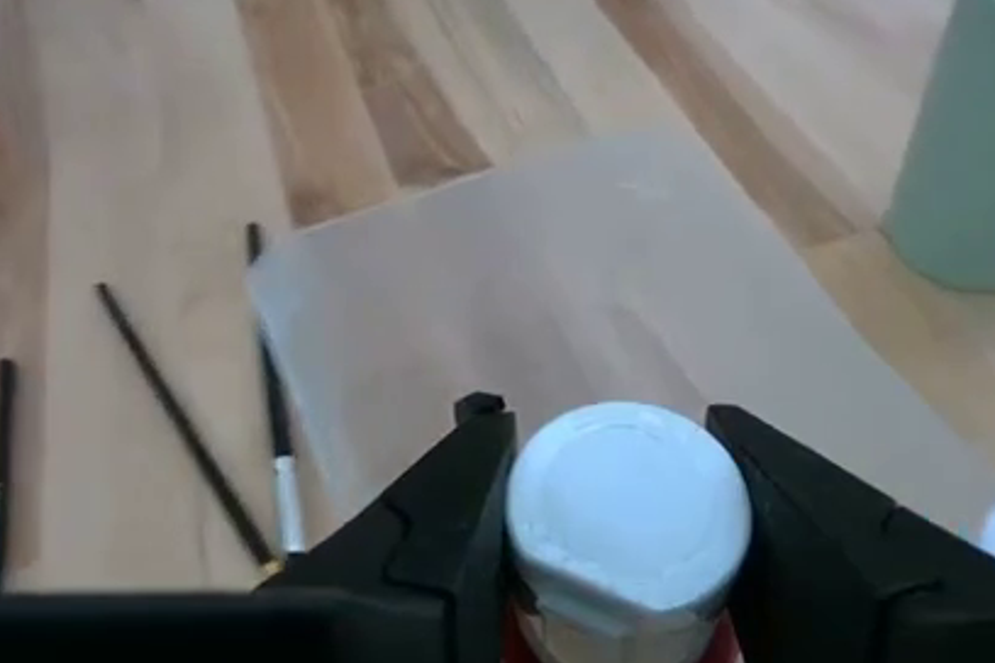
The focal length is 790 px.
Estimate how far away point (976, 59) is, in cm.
23.1
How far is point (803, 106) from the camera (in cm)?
35.7
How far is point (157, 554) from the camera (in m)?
0.219
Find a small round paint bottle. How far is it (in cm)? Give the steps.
Location: (627, 503)
Edge pixels: (515, 566), (734, 574)
Span in the image = √((734 − 515)² + (574 − 566)²) = 219 px
Real span ≈ 2.2 cm
Distance from the camera = focal length × real span / span in the image = 790 × 2.2 / 219 = 7.9 cm
